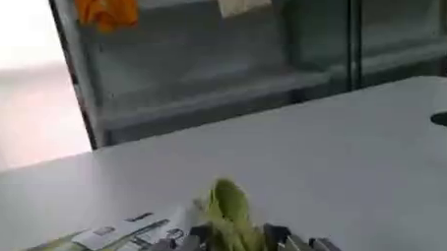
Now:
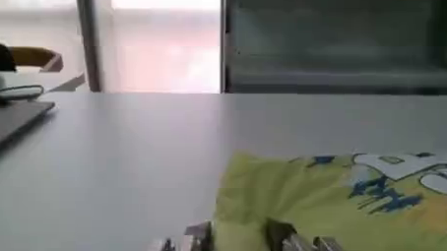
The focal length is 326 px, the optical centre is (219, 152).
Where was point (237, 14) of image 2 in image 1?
[98, 57]
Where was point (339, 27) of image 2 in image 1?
[201, 50]
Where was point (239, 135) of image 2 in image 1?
[32, 219]
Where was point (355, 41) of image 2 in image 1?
[221, 60]
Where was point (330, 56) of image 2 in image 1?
[201, 79]
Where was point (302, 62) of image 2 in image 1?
[172, 92]
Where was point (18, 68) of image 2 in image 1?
out of view
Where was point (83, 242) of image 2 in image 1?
out of view
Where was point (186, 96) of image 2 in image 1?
[7, 176]
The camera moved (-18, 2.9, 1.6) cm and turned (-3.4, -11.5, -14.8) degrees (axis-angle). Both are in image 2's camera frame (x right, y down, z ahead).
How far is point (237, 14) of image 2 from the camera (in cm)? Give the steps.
Match in image 1: (98, 57)
Lens distortion: small
With the camera's turn undone = (98, 57) rotated by (3.4, 11.5, 14.8) degrees = (195, 21)
Disparity in x = 195 - 237 = -42 px
Pixels from centre = 195 - 219 = -24 px
Depth = (focal length * move right - pixels from centre * move ahead) / disparity = (326 * (-18) - (-24) * 1.6) / (-42) = (-5868 - (-38.4)) / (-42) = -5829.6 / (-42) = 138.8 cm
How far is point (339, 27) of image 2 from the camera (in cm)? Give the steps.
Match in image 1: (201, 50)
Lens distortion: small
With the camera's turn undone = (201, 50) rotated by (3.4, 11.5, 14.8) degrees = (297, 34)
Disparity in x = 297 - 339 = -42 px
Pixels from centre = 297 - 219 = 78 px
Depth = (focal length * move right - pixels from centre * move ahead) / disparity = (326 * (-18) - 78 * 1.6) / (-42) = (-5868 - 124.8) / (-42) = -5992.8 / (-42) = 142.7 cm
